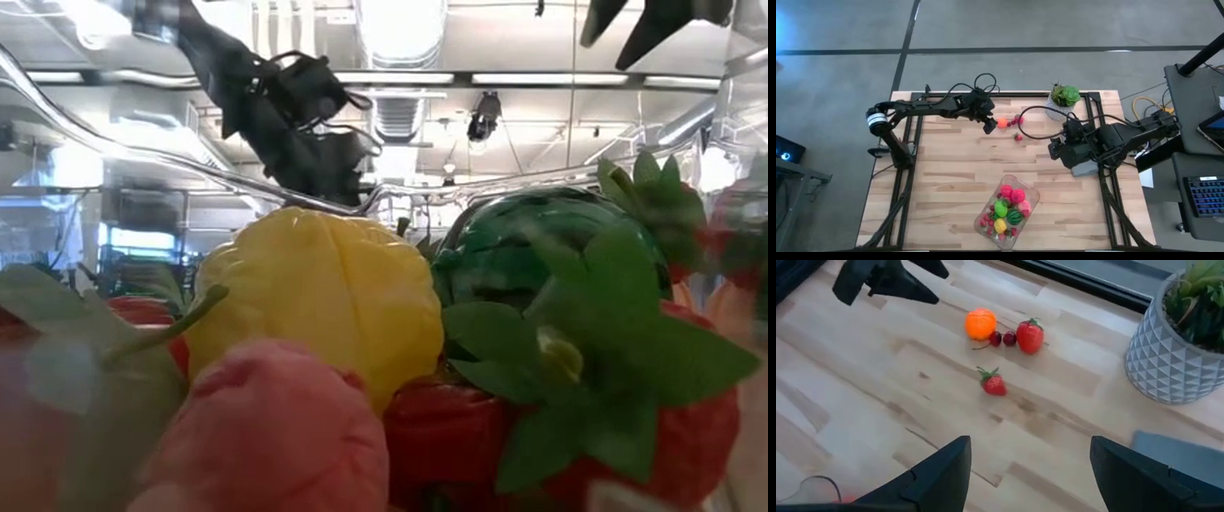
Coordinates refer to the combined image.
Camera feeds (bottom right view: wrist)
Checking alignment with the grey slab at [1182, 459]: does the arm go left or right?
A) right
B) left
A
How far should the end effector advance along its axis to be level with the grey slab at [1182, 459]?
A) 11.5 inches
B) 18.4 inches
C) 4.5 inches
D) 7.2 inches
D
